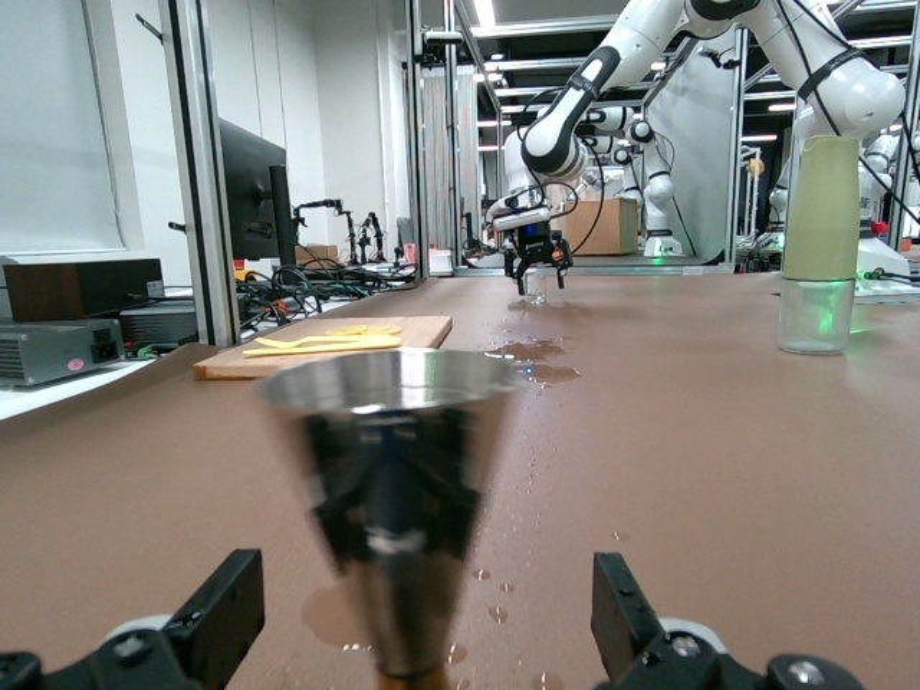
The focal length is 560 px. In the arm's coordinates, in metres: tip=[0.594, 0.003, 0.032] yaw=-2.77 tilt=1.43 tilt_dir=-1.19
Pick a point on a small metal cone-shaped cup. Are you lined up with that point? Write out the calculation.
Small metal cone-shaped cup: at (387, 475)
Where the gripper would land if lowered straight down: (434, 630)
Error right in the image ≈ -0.005 m
Error up in the image ≈ -0.028 m (measured parallel to the ground, though from here the point appears above the landing spot)
Image right, in the arm's axes = (cos(yaw), sin(yaw)) = (cos(-2.77), sin(-2.77)) = (-0.932, -0.363)
Image up, in the arm's axes = (-sin(yaw), cos(yaw)) = (0.363, -0.932)
Move = error right * image right + error up * image up = -0.005 * (-0.932, -0.363) + (-0.028) * (0.363, -0.932) = (-0.006, 0.028) m
Target = tip + move = (0.594, 0.003) + (-0.006, 0.028) = (0.588, 0.031) m
Length of the move = sqrt((-0.006)^2 + 0.028^2) = 0.029 m
Lined up (within 0.02 m)? 0.029 >= 0.02, so no
